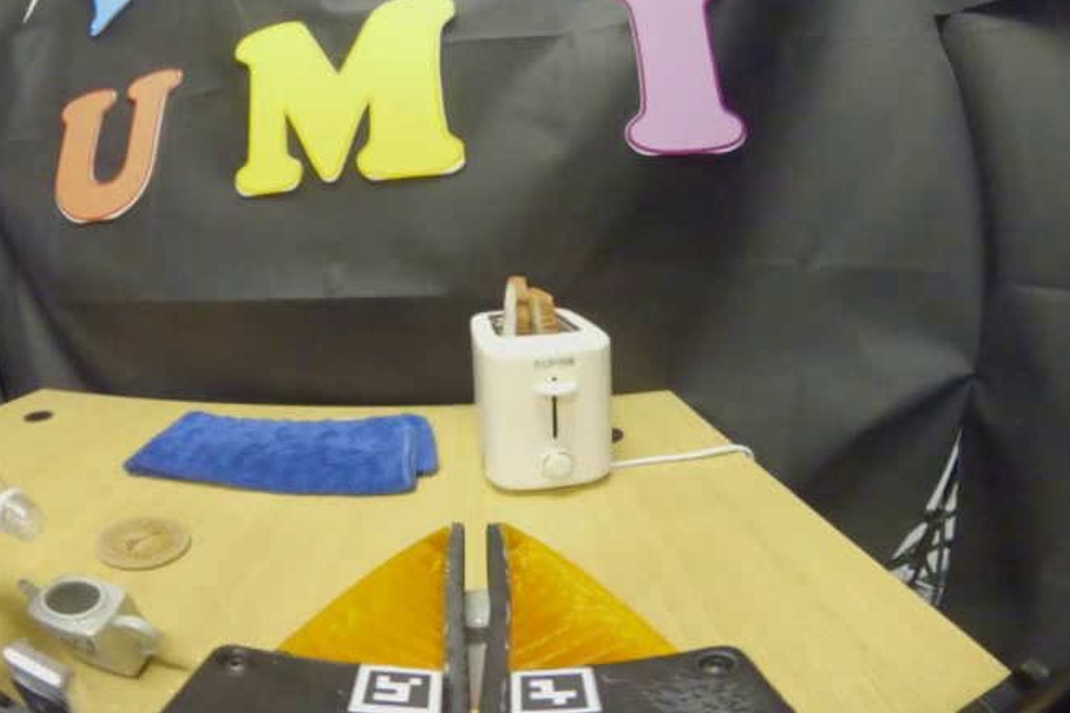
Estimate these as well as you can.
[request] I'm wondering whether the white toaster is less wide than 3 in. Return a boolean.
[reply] False
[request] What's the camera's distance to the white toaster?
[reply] 17.8 in
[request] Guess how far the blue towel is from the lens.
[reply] 22.7 in
